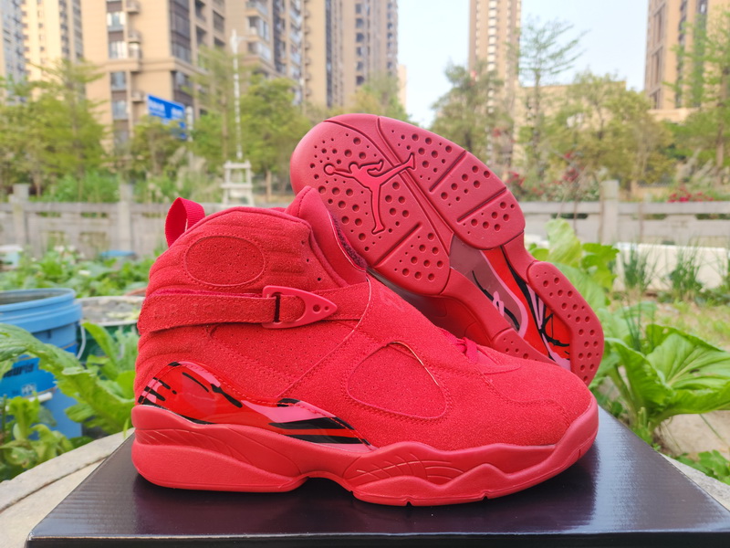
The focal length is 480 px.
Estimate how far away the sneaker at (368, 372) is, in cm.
30.5
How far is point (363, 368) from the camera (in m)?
0.251
